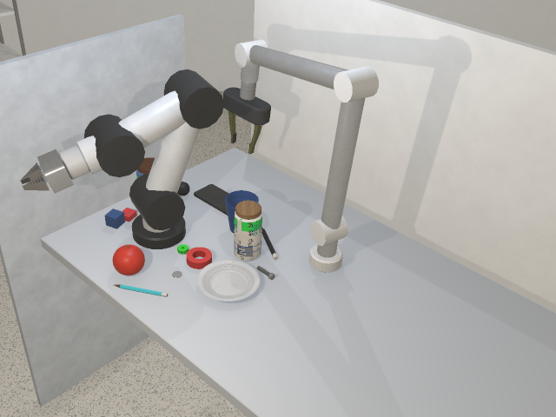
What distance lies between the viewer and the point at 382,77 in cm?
162.7

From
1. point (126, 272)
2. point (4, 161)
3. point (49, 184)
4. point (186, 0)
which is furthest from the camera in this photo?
point (186, 0)

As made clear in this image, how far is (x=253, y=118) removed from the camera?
166.6cm

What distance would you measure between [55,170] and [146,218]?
25.7cm

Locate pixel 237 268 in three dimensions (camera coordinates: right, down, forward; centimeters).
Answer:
(-9.6, 14.3, 151.8)

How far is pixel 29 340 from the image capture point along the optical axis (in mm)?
2035

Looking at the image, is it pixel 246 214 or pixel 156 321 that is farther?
pixel 246 214

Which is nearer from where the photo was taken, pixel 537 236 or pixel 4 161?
pixel 537 236

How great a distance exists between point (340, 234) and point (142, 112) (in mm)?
528

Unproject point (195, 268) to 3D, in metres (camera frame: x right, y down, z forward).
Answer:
(-0.198, 0.144, 1.525)

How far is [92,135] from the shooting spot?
54.72 inches

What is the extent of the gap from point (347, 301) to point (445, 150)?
0.459 metres

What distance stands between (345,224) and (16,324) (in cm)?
162.0

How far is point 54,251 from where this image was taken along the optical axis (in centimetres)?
156.4

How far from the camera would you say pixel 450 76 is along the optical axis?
4.901 ft

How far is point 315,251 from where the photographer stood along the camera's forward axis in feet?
5.071

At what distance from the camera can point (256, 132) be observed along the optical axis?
170.7cm

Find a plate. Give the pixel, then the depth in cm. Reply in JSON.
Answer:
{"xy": [228, 281], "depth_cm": 148.9}
